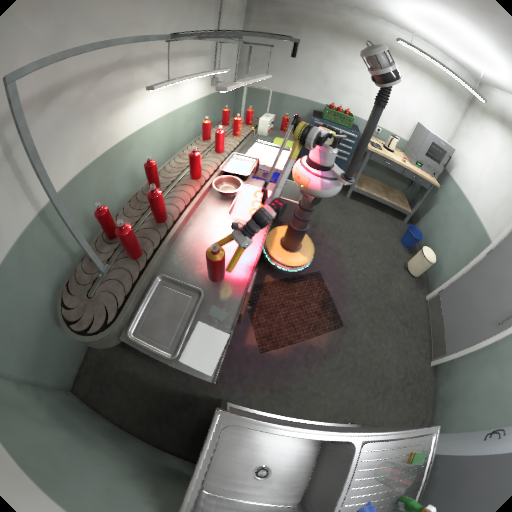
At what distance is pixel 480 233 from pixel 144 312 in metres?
3.071

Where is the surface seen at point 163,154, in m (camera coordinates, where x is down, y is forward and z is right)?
(-0.941, 1.675, -0.858)

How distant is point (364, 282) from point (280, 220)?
1157 mm

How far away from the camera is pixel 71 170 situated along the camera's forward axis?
2.652 ft

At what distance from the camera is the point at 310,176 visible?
3.712ft

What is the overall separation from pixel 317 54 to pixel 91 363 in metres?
4.181

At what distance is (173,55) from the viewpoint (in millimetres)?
1073

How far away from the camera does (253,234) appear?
865mm

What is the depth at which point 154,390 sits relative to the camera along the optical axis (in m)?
1.225

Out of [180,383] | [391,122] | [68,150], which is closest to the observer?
[68,150]

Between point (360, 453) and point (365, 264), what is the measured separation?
2.005 meters

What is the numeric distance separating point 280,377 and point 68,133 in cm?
212.5

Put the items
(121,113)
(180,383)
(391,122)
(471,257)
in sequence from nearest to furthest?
(121,113)
(180,383)
(471,257)
(391,122)

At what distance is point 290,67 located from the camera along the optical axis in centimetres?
204.3

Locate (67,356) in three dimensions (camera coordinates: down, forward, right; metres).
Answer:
(0.765, 1.019, -1.436)

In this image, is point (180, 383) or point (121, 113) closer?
point (121, 113)

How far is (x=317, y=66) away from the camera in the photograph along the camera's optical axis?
75.97 inches

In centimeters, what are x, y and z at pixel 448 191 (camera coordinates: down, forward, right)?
(-91.3, 200.7, 272.4)

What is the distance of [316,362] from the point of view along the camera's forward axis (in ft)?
4.988

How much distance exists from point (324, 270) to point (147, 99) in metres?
2.208

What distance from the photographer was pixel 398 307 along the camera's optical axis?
6.240 ft

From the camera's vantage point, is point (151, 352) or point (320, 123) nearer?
point (151, 352)

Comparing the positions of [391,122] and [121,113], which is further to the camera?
[391,122]
